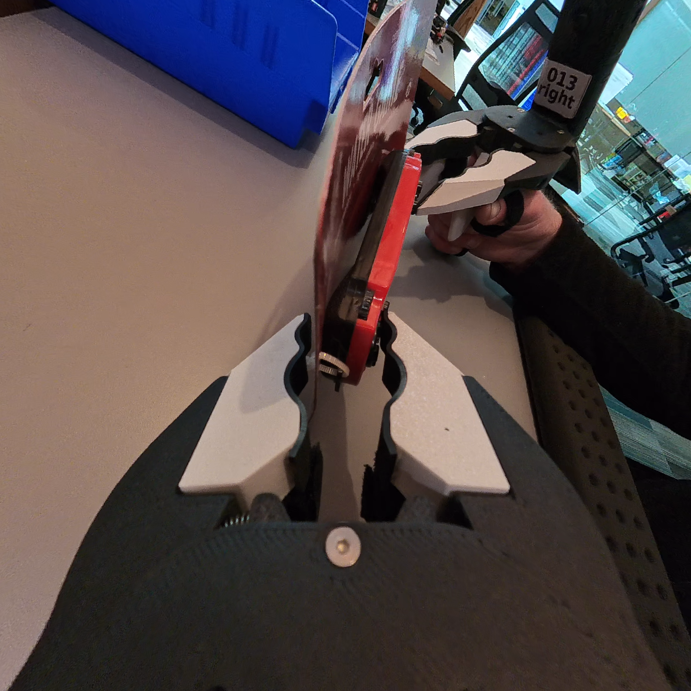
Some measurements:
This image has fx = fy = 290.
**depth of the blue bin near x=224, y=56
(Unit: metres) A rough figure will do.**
Estimated at 0.24 metres.

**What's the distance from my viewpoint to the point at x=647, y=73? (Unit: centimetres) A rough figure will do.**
Roughly 284 centimetres from the viewpoint.

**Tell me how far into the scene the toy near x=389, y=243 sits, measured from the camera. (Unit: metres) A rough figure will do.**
I'd say 0.13 metres.

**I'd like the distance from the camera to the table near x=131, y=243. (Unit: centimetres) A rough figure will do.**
It's roughly 17 centimetres from the lens.

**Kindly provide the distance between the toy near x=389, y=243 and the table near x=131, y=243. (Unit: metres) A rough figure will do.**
Roughly 0.15 metres.

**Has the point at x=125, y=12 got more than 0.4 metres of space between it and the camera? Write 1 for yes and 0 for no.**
0

